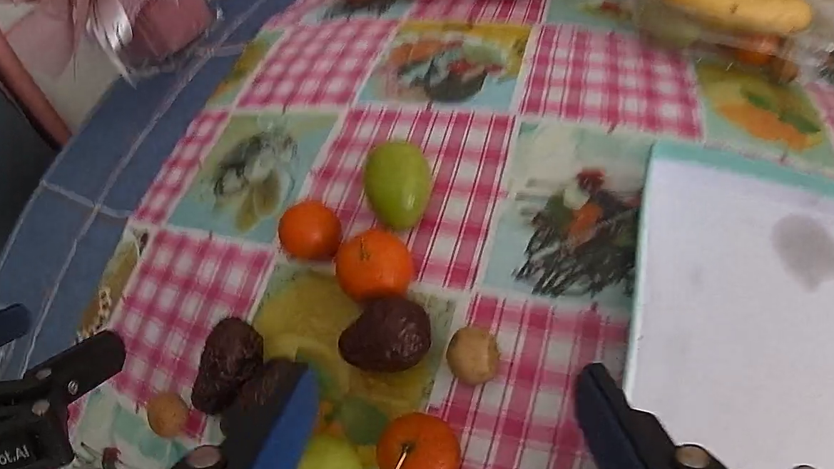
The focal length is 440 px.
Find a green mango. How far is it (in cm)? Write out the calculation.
Position in the image: (397, 185)
Opposite edges: (363, 185), (432, 185)
Span in the image = 432 - 363 = 69 px
Actual span ≈ 3.7 cm
Distance from the camera = focal length · actual span / span in the image = 440 · 3.7 / 69 = 23.6 cm
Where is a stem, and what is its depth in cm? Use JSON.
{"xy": [404, 455], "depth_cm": 16.0}
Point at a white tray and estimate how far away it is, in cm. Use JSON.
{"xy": [802, 337], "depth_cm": 16.9}
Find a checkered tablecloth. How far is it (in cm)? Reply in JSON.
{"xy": [610, 80], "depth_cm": 27.4}
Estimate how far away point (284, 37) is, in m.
0.38
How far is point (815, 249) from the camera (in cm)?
18.8
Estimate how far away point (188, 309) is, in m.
0.25
